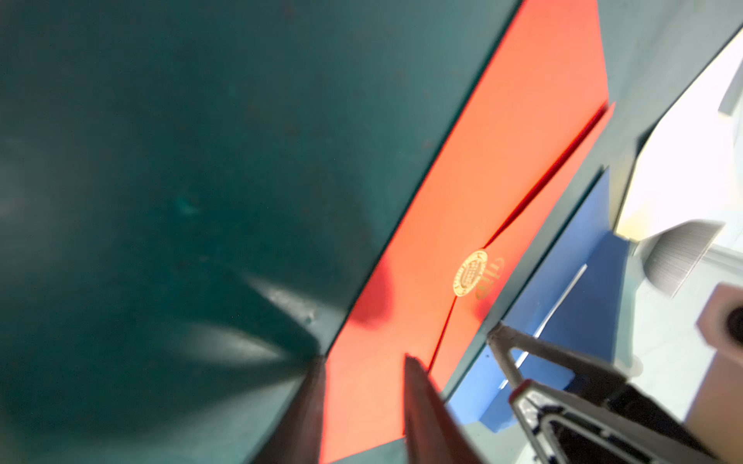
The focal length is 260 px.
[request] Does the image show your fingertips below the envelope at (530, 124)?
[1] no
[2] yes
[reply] [2] yes
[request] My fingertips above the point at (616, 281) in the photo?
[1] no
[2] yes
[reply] [1] no
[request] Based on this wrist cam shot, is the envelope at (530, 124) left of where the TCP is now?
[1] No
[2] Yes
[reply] [1] No
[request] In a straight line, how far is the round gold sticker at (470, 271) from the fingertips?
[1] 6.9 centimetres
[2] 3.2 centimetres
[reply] [1] 6.9 centimetres
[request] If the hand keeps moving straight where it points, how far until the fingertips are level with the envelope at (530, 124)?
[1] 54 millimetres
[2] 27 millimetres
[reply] [1] 54 millimetres
